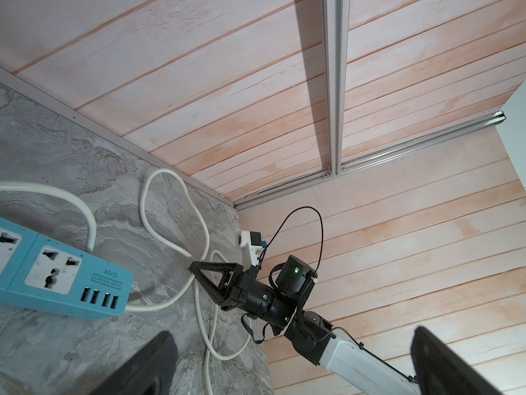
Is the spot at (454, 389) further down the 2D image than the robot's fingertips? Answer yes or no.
yes

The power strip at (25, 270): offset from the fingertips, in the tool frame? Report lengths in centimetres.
22.7 centimeters to the left, 4.8 centimeters down and 9.2 centimeters forward

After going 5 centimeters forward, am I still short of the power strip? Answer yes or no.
yes

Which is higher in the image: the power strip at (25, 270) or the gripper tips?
the power strip at (25, 270)

